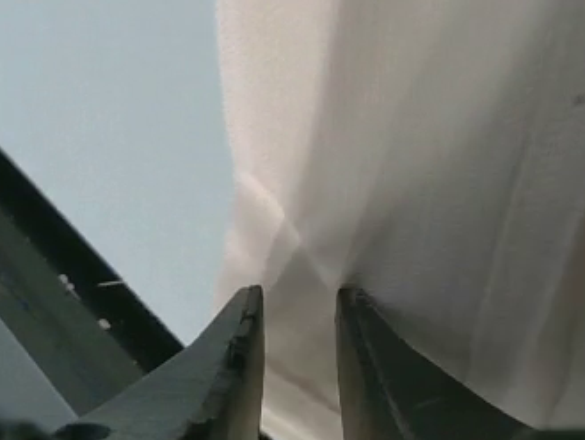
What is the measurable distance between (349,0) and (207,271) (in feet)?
0.344

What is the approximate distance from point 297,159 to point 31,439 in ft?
0.360

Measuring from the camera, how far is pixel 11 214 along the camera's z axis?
0.318m

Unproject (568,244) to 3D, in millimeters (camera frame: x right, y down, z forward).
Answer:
(42, 4, 105)

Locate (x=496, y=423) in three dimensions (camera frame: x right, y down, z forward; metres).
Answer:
(0.023, 0.023, 0.077)

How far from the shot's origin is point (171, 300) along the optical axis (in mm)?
229

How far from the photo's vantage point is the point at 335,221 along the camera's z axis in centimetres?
13.8

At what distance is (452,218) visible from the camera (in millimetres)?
118

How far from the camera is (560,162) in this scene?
100 millimetres

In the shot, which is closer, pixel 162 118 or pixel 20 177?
pixel 162 118

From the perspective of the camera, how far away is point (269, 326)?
16.1 centimetres

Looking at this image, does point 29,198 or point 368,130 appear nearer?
point 368,130

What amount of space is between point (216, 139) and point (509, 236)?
7.9cm

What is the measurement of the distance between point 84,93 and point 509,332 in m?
0.144

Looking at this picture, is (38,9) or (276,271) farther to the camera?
(38,9)

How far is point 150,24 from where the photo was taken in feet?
0.540

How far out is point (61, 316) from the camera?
32.7 centimetres

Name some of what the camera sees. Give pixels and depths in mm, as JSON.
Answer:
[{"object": "napkin", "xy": [548, 57], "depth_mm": 95}]
